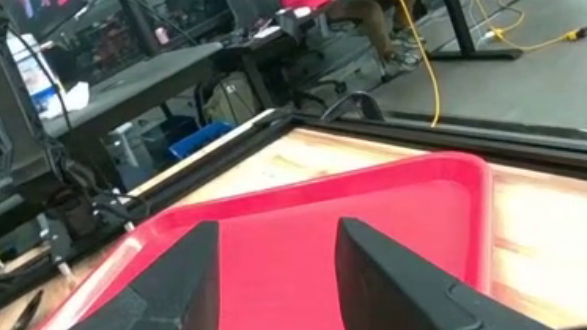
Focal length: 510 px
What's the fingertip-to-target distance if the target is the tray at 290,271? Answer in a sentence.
The distance from the fingertips to the tray at 290,271 is 37.3 centimeters.
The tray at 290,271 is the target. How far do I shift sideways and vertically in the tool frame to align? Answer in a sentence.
To center the tray at 290,271 on the tool axis, the gripper moves 4.7 centimeters to the right and 21.1 centimeters down.
